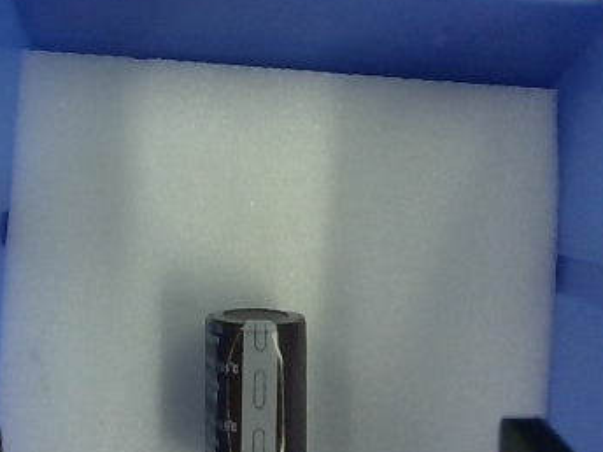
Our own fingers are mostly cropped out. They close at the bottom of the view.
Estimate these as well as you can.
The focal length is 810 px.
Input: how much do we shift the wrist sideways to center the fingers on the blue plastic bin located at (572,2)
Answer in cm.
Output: Looks like 9.7 cm right.
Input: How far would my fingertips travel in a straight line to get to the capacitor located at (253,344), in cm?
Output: My estimate: 7.8 cm.
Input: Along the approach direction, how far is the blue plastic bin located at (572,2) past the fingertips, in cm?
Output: Around 7.7 cm forward.
